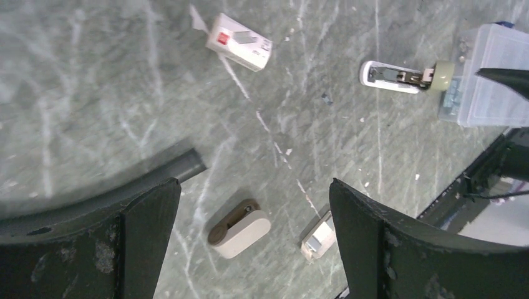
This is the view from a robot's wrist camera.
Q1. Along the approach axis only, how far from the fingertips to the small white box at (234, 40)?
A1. Looks like 144 millimetres.

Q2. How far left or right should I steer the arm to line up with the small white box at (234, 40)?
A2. Close to 21 millimetres to the left.

